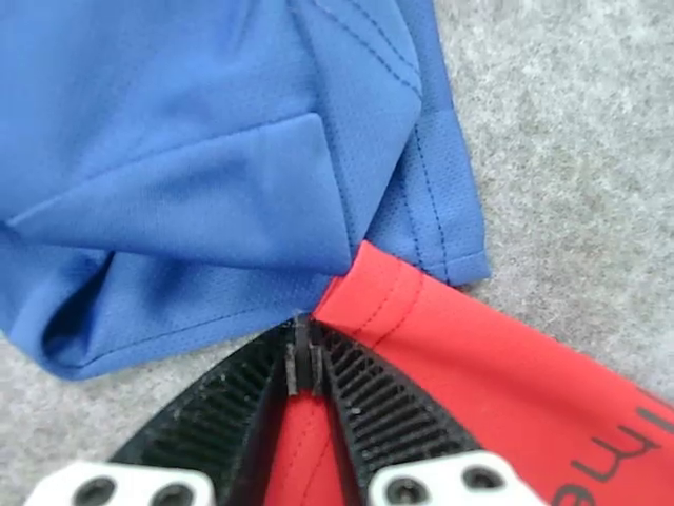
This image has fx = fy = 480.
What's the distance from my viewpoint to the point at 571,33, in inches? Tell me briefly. The point at 571,33 is at a depth of 5.5 in.
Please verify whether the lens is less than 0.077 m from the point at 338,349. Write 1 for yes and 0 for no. 0
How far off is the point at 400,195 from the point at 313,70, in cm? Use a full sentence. The vector from the point at 313,70 to the point at 400,195 has a length of 4.2 cm.
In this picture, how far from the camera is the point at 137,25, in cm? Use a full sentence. The distance from the camera to the point at 137,25 is 9.4 cm.
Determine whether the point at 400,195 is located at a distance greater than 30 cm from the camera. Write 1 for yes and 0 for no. 0
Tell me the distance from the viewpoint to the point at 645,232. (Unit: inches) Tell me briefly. The depth of the point at 645,232 is 5.4 in.
